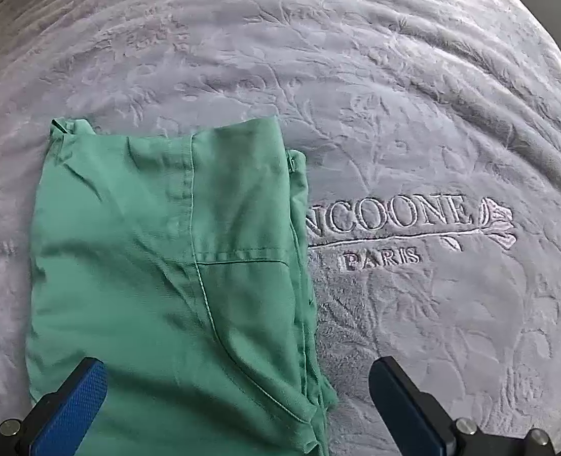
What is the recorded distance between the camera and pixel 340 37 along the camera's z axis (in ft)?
0.998

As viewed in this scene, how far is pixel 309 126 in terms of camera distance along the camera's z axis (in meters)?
0.271

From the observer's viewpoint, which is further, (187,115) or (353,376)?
(187,115)

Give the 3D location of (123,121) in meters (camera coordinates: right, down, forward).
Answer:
(-0.165, -0.121, 0.297)

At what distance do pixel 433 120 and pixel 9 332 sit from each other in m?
0.500

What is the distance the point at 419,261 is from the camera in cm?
22.1

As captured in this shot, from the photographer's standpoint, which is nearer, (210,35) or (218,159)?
(218,159)

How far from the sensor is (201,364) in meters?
0.181

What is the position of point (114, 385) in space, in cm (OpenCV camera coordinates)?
(-11.7, 11.1, 18.0)

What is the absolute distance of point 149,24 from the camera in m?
0.341

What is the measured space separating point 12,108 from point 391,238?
0.560 metres

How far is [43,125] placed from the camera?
1.049ft

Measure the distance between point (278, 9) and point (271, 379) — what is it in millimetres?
386

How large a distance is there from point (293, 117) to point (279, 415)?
9.42 inches

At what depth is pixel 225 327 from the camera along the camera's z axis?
0.593ft

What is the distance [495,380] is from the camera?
17.7cm

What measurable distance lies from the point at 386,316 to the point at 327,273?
2.10 inches

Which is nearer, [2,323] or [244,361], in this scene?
[244,361]

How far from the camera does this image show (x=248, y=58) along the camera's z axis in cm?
30.1

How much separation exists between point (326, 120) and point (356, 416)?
241mm

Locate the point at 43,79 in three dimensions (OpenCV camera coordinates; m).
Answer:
(-0.353, -0.253, 0.347)
